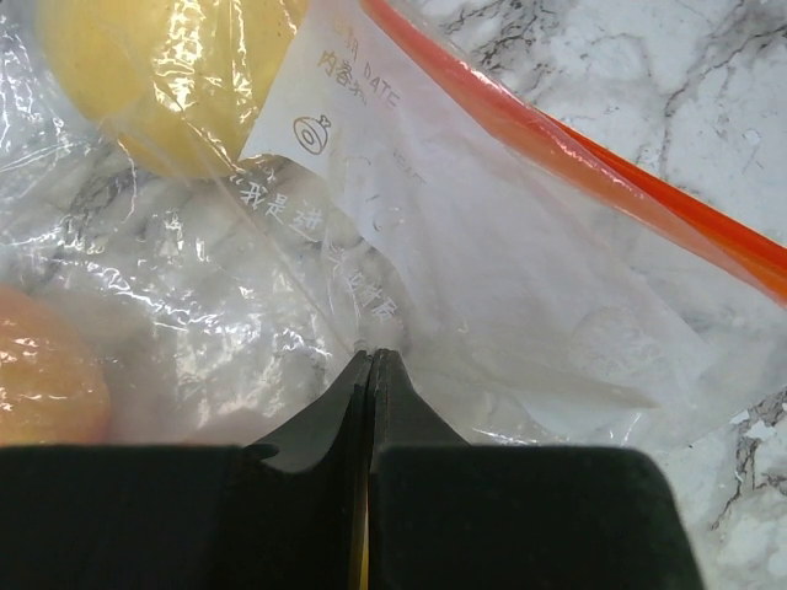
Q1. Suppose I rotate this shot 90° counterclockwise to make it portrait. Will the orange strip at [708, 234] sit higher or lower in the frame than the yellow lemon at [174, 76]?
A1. higher

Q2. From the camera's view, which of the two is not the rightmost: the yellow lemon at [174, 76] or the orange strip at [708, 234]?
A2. the yellow lemon

